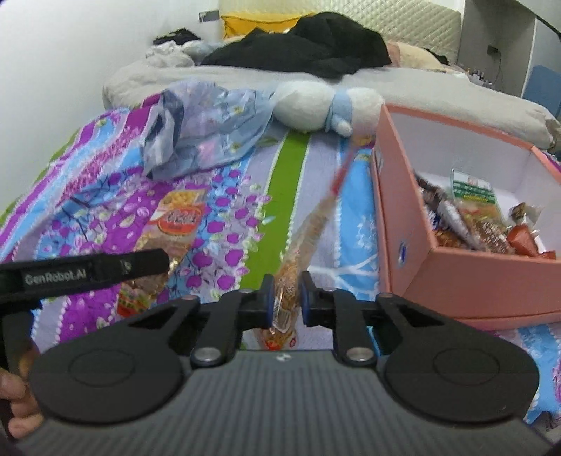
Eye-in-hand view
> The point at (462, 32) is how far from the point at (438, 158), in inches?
75.8 inches
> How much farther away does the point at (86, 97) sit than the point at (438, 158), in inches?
23.9 inches
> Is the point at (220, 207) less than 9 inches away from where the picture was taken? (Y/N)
N
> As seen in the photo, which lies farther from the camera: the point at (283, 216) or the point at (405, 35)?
The point at (405, 35)
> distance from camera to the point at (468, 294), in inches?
6.6 inches
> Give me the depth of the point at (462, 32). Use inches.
49.6 inches
